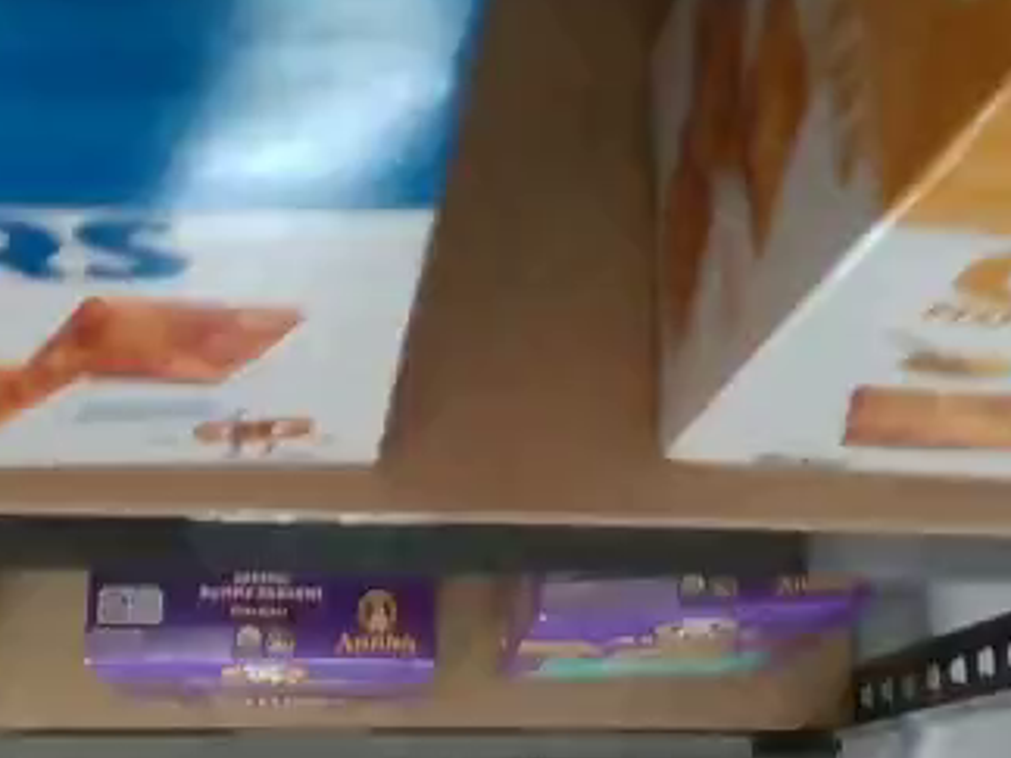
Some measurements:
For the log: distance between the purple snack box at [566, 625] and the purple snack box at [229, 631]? Approximately 13.9 cm
